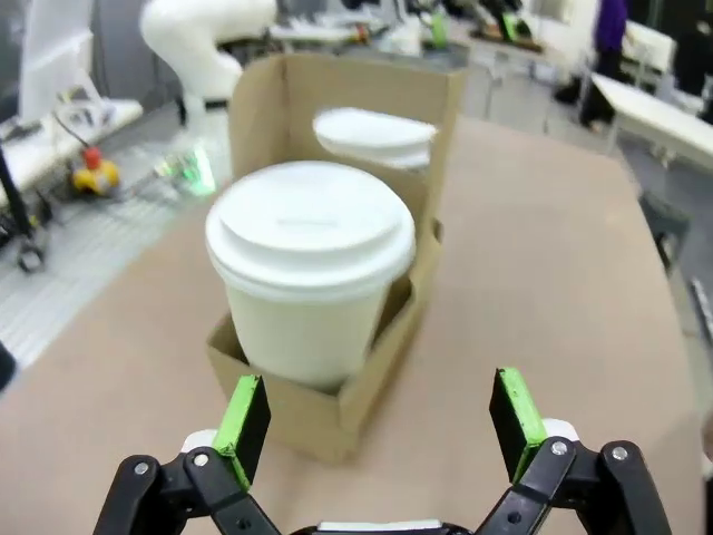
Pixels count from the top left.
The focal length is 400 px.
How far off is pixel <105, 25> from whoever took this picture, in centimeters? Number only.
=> 223.7
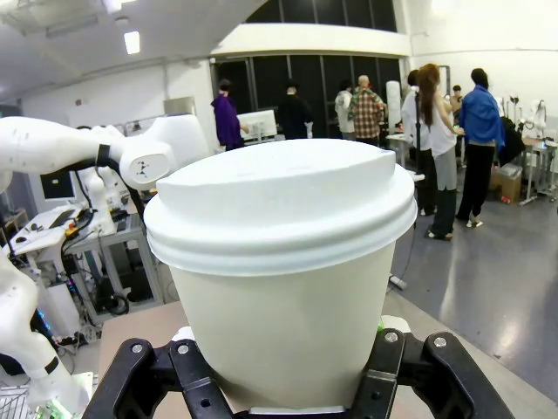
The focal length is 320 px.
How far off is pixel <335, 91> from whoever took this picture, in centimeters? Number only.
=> 709.4
